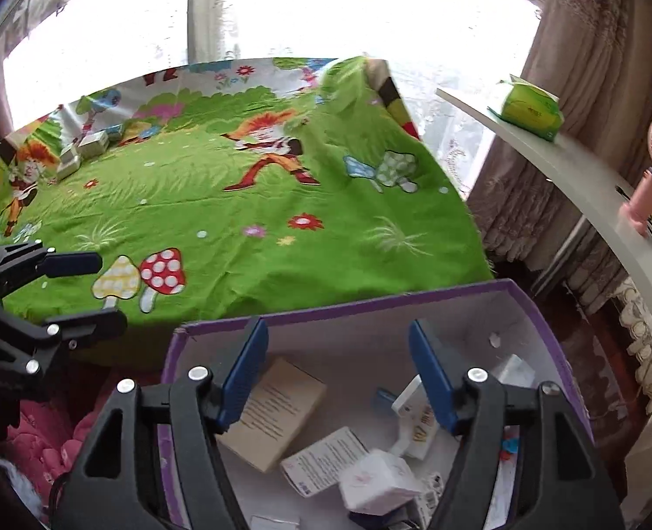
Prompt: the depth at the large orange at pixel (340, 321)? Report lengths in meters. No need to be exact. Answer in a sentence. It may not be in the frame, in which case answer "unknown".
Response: unknown

